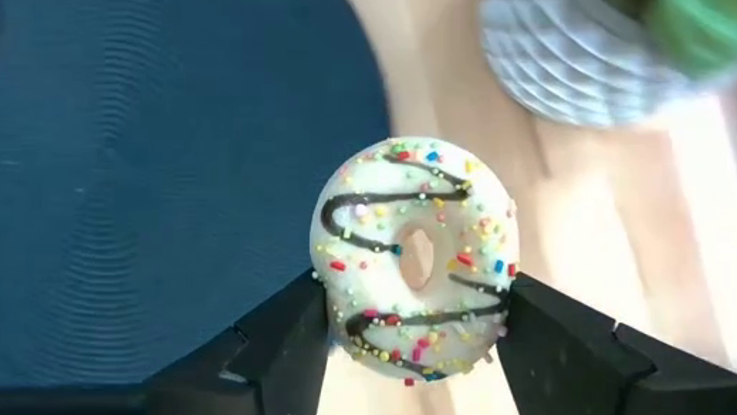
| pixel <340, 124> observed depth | 285 mm |
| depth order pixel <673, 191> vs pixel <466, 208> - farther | pixel <673, 191> |
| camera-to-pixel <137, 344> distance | 297 mm |
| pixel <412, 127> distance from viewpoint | 284 mm |
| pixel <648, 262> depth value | 269 mm |
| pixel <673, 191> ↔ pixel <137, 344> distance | 345 mm |
